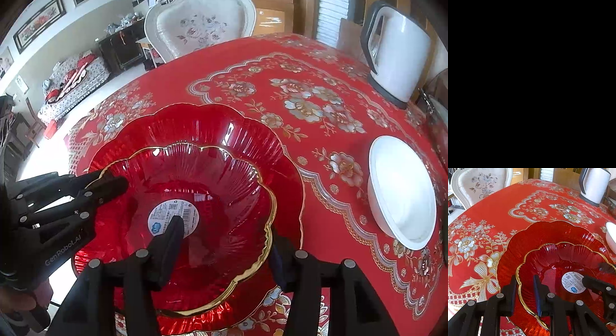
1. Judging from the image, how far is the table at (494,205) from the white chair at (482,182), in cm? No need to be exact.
47
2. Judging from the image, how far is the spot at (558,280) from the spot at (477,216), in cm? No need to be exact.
27
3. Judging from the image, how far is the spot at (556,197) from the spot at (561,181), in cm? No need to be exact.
70
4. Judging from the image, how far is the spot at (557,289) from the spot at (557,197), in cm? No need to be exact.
38
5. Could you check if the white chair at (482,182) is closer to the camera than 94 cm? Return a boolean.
True
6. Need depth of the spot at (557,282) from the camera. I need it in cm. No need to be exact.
14
